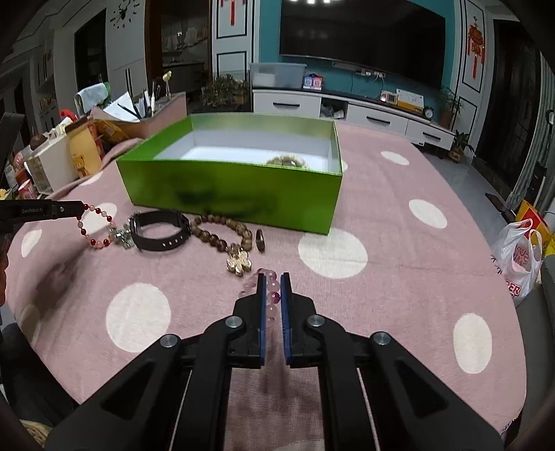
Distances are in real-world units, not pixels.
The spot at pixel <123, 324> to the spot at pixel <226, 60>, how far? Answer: 7.7 ft
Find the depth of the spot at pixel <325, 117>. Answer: Its depth is about 5.6 ft.
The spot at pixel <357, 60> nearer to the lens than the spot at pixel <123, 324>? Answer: No.
